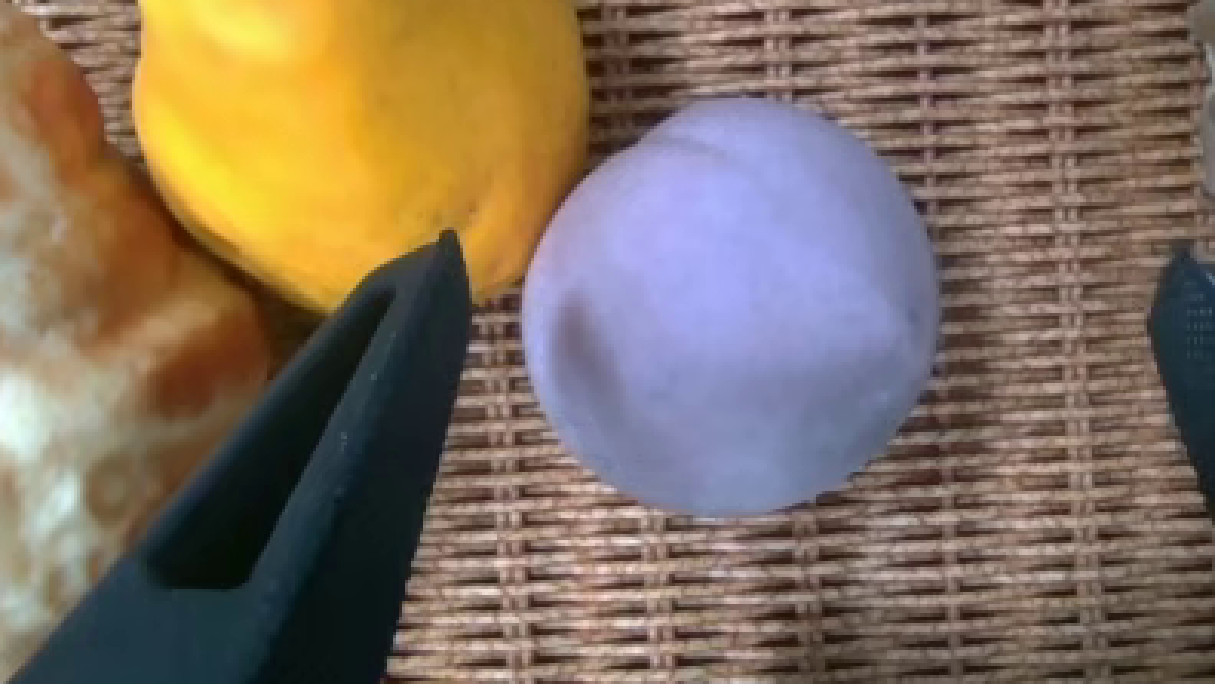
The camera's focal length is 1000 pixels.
Quick check: the purple bun wider than 1.3 inches? Yes.
